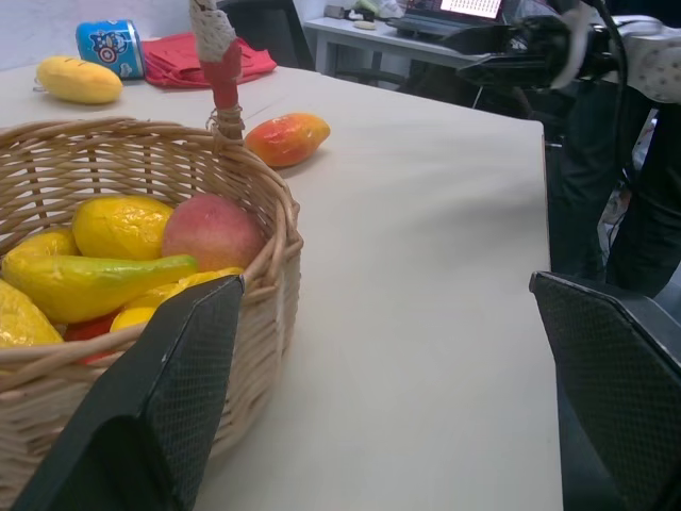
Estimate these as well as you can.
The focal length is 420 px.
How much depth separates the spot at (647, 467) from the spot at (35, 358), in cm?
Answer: Approximately 4.5 cm.
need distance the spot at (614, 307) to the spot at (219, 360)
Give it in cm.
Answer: Approximately 7.4 cm.
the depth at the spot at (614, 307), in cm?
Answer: Approximately 7.2 cm.
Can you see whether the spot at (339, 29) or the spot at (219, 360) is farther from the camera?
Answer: The spot at (339, 29).
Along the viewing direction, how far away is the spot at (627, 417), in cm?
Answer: Approximately 6.7 cm.
